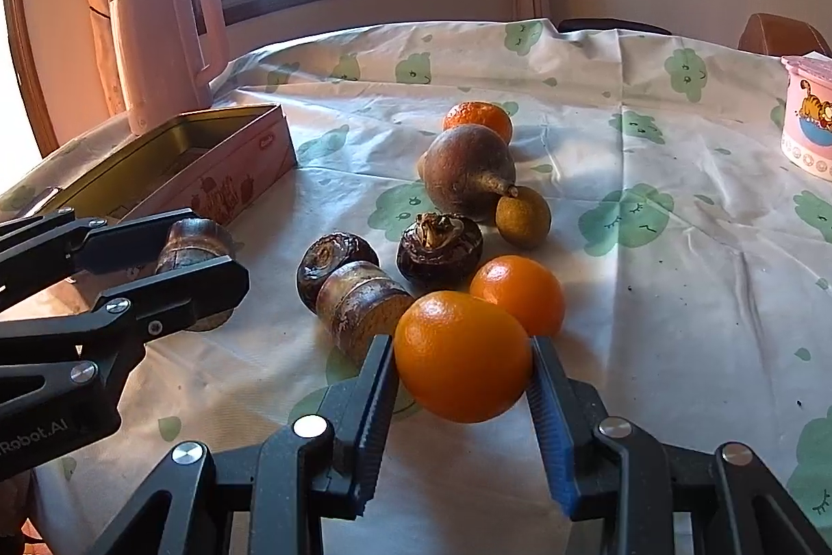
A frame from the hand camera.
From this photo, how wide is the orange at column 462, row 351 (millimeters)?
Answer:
37 millimeters.
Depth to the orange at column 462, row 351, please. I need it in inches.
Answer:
3.8 inches.
